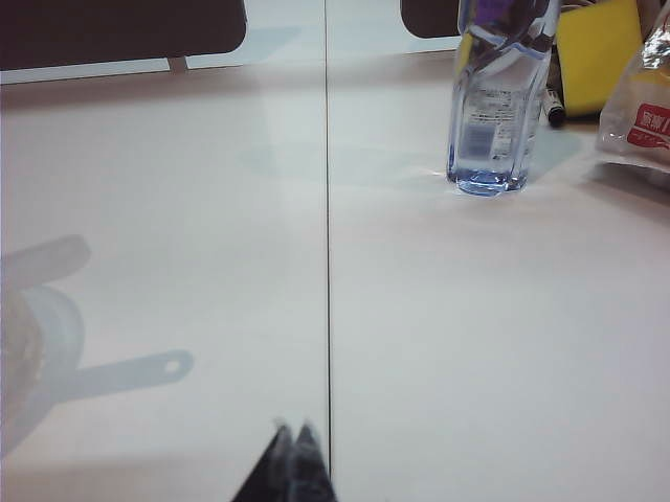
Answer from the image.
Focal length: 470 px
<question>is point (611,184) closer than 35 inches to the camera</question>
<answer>yes</answer>
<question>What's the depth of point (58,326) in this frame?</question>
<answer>11.1 inches, roughly.</answer>
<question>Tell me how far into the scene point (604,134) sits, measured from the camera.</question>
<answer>Looks like 14.2 inches.</answer>
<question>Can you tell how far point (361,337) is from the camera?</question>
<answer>Roughly 10.3 inches from the viewpoint.</answer>
